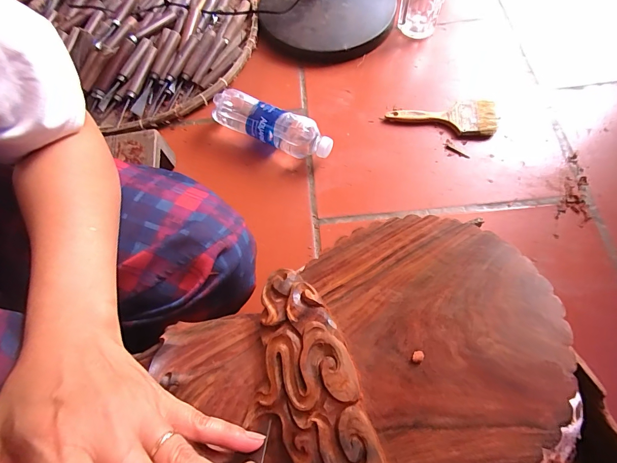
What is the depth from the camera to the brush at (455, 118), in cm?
58.0
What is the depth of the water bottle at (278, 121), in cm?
57.0
